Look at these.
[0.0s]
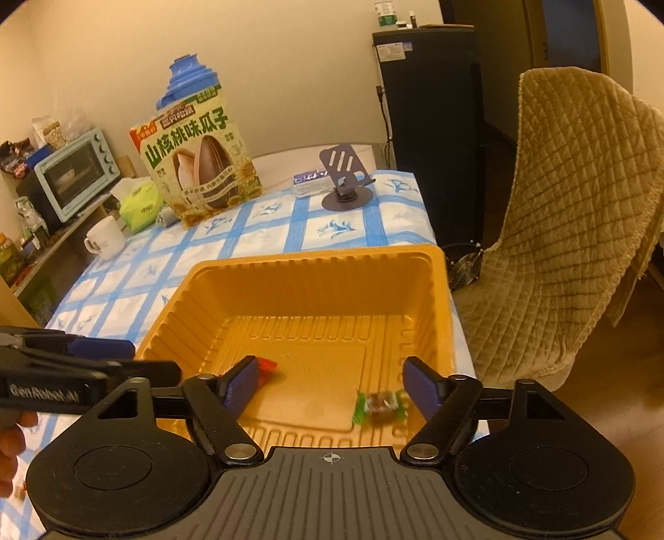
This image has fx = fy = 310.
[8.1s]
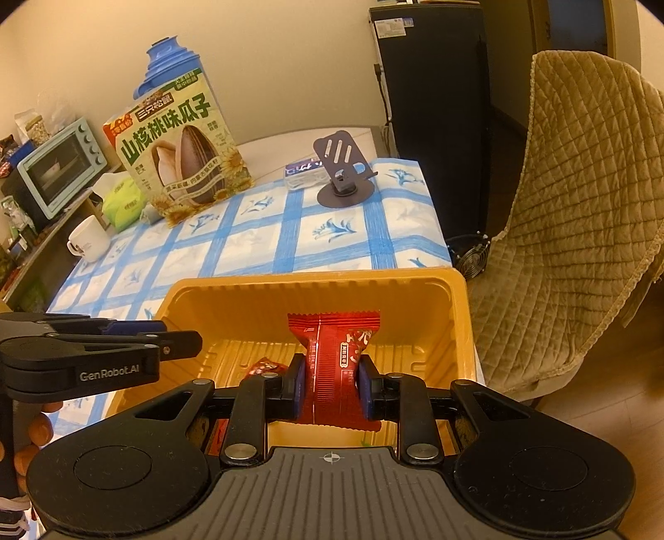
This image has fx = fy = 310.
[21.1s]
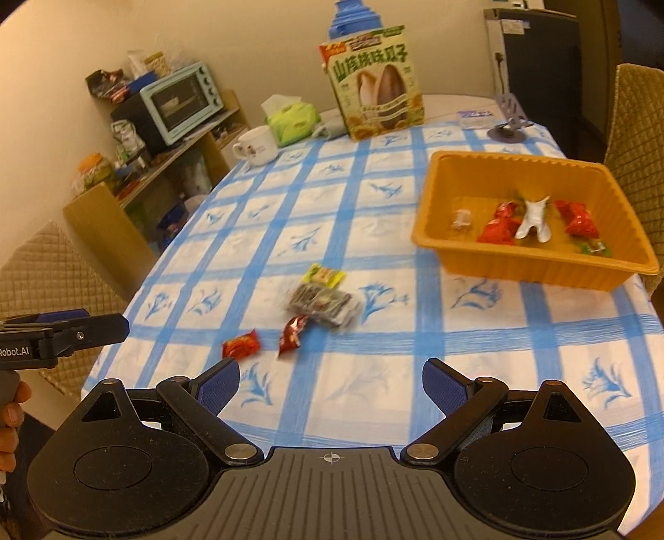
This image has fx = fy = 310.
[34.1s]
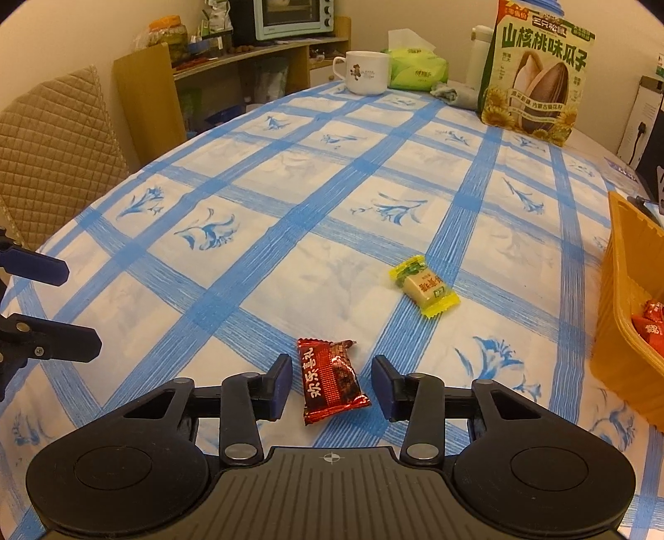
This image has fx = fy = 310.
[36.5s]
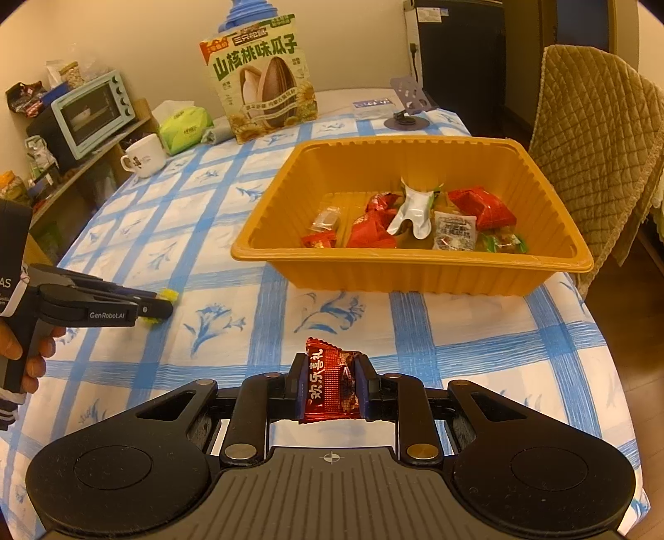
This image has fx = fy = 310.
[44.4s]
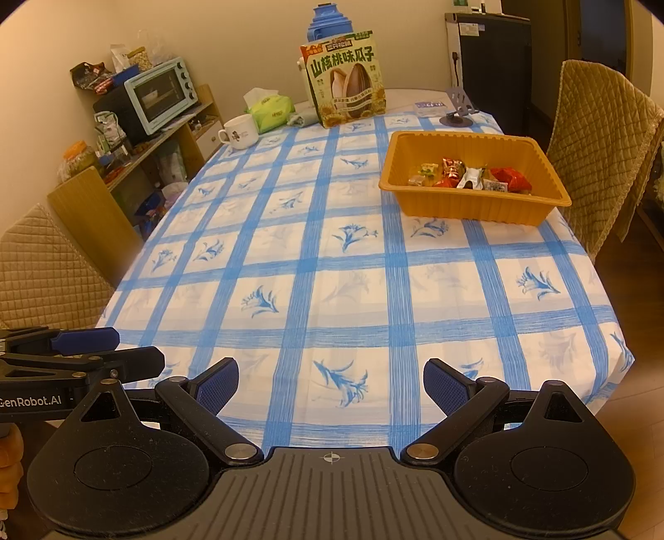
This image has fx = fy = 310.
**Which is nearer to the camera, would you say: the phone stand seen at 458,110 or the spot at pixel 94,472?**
the spot at pixel 94,472

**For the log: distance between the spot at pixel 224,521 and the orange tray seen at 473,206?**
about 440 millimetres

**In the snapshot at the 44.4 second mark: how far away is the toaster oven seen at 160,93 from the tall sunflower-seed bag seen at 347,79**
about 1052 millimetres

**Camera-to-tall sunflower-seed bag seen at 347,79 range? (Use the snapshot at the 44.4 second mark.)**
about 666 millimetres

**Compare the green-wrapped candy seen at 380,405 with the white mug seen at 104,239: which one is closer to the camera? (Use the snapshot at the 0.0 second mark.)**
the green-wrapped candy

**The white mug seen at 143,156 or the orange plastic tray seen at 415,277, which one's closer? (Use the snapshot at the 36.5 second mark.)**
the orange plastic tray

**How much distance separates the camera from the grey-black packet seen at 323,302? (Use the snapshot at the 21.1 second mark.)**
about 331 millimetres

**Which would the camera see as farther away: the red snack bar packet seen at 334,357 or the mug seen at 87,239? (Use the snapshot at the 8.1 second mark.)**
the mug

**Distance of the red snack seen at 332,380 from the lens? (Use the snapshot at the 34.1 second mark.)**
about 151 millimetres

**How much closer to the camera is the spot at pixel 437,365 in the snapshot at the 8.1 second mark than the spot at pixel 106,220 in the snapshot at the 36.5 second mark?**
289 millimetres

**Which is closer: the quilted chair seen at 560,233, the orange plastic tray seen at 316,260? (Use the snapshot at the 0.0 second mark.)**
the orange plastic tray

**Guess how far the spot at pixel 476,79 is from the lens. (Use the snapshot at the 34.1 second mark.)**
about 552 millimetres

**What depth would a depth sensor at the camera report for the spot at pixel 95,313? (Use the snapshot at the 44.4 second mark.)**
about 922 millimetres

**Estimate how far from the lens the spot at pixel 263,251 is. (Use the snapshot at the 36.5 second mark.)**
about 220 millimetres

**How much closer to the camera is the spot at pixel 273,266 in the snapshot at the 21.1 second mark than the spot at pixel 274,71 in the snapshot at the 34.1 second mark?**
591 millimetres

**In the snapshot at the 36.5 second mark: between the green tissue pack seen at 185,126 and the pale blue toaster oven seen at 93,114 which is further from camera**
the pale blue toaster oven

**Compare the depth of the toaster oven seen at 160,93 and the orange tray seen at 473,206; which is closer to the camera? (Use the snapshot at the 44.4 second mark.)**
the orange tray

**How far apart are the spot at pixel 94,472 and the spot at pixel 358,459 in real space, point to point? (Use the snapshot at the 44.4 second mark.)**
about 54 millimetres

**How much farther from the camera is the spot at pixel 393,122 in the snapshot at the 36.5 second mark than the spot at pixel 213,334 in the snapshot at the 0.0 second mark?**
199 millimetres

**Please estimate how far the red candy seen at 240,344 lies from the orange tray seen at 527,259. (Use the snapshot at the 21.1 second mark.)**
about 312 millimetres

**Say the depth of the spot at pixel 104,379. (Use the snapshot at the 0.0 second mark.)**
about 118 millimetres

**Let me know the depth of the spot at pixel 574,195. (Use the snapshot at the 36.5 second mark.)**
about 577 millimetres

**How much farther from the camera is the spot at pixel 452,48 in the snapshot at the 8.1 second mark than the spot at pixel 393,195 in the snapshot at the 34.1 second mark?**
297 millimetres

